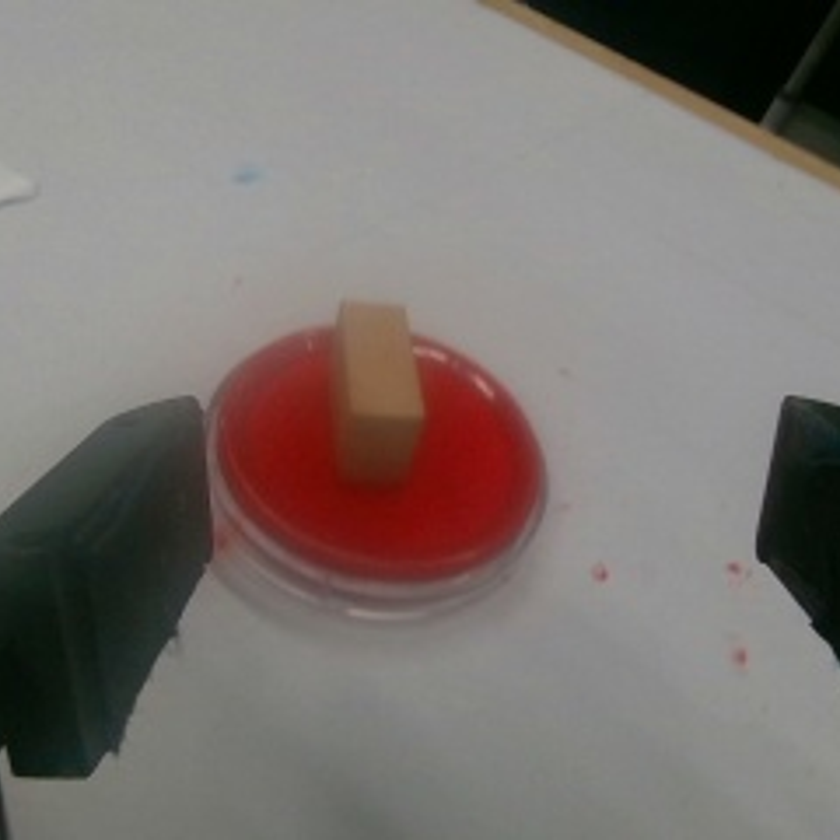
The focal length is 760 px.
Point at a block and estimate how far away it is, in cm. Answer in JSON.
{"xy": [376, 390], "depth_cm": 15.1}
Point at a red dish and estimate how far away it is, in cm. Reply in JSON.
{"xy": [376, 526], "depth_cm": 15.7}
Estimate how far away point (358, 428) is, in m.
0.149
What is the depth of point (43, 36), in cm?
29.7
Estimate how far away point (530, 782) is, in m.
0.145
